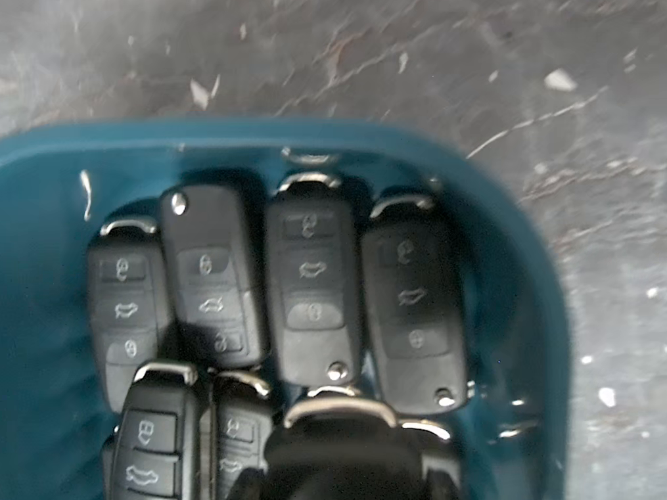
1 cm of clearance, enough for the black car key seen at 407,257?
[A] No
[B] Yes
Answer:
[A] No
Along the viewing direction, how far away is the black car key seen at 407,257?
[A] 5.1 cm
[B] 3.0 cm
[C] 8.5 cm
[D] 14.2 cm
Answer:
[D] 14.2 cm
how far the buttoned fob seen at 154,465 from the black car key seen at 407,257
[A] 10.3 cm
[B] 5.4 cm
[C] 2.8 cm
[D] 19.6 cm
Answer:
[A] 10.3 cm
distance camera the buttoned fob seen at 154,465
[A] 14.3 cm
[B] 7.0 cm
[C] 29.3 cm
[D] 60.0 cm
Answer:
[A] 14.3 cm
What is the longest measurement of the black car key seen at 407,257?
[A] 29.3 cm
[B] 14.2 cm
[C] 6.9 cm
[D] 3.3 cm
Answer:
[C] 6.9 cm
